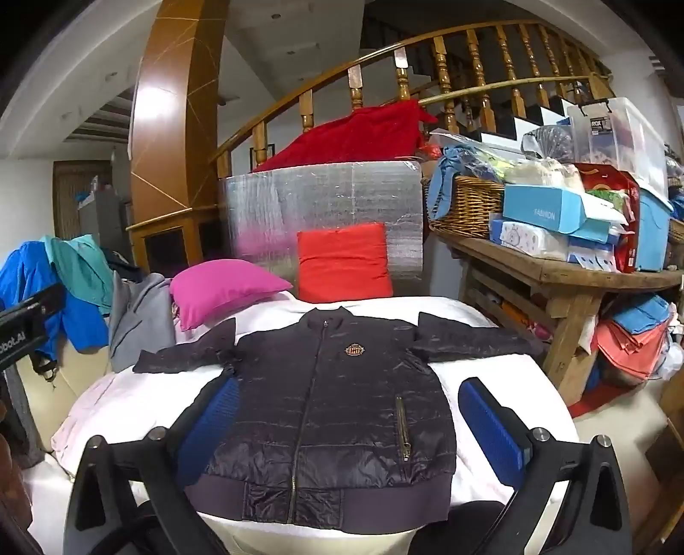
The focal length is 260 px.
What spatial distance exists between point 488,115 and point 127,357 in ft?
6.555

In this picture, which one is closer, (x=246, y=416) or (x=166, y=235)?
(x=246, y=416)

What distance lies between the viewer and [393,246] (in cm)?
124.6

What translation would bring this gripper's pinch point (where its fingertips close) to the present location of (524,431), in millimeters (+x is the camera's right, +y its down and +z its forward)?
(61, 9, -63)

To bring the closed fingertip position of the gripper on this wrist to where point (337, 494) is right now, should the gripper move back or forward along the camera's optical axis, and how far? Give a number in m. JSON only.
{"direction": "forward", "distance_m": 0.168}

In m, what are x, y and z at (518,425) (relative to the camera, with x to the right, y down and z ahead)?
(0.061, 0.045, 0.071)

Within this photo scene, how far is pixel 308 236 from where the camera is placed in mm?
1198

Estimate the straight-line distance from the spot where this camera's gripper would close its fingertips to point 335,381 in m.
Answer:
0.426

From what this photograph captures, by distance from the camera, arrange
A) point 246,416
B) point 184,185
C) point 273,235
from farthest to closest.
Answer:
point 273,235 > point 184,185 > point 246,416

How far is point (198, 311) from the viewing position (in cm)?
71.7

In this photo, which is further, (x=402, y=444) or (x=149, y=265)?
(x=149, y=265)

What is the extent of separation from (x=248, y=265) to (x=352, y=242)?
0.482 m

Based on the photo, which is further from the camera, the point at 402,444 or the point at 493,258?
the point at 493,258

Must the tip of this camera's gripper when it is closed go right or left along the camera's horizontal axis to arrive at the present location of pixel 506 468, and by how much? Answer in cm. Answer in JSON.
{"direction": "right", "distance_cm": 5.4}

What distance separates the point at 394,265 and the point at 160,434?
1.276m

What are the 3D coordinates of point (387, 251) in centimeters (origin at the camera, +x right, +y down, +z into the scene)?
(20.6, -23.5, 125.8)

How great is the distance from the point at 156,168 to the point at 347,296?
1.099m

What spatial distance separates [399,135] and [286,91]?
3.478 m

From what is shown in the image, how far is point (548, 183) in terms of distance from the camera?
0.514 metres

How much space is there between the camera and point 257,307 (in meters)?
0.875

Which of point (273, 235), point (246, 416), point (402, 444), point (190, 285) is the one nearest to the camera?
point (402, 444)

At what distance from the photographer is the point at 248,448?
0.354 metres

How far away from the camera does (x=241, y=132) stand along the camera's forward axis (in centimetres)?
106.3

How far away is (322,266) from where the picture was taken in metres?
1.127

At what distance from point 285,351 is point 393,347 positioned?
275 millimetres

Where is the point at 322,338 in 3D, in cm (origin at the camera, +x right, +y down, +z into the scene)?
(-6.5, 10.8, 72.0)

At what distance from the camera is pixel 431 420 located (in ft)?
1.288
